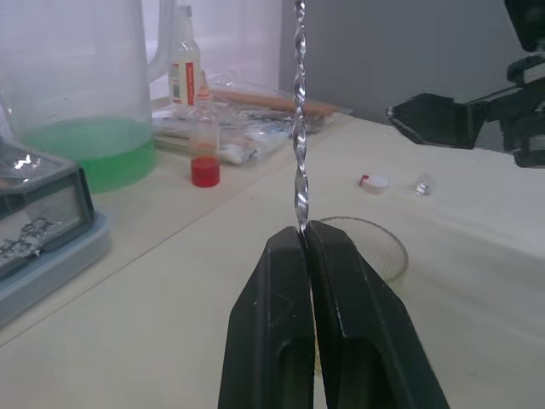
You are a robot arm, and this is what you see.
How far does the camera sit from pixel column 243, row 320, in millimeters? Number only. 63
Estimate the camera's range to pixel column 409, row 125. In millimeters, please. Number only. 186
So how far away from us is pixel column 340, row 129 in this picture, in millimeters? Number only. 656
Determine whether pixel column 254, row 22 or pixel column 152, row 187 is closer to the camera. pixel column 152, row 187
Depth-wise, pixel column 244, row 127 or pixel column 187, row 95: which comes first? pixel column 244, row 127
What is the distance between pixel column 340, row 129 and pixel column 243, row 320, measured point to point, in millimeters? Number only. 632
